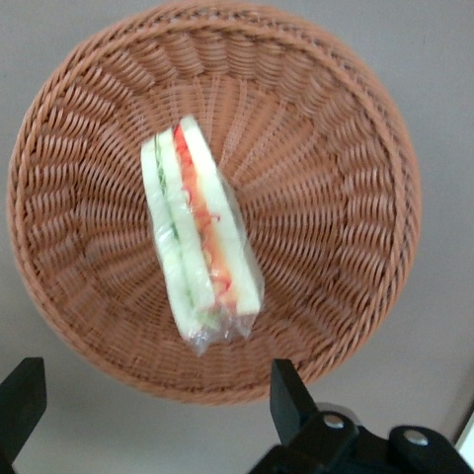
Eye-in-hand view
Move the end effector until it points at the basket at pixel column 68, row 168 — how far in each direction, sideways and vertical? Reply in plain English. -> The horizontal and vertical correction to target the basket at pixel column 68, row 168 is 8.3 centimetres to the left and 8.6 centimetres up.
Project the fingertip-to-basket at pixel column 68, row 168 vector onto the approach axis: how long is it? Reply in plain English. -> The approach depth from the fingertips to the basket at pixel column 68, row 168 is about 15.7 centimetres.
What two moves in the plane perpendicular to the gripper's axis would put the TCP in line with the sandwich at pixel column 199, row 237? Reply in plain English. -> In the end effector's frame, pointing the fingers straight at the sandwich at pixel column 199, row 237 calls for a shift of 1.9 centimetres to the right and 4.4 centimetres up.
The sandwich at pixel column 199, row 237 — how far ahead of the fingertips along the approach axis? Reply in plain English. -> Along the tool axis, the sandwich at pixel column 199, row 237 sits beyond the tool tip by 7.1 centimetres.
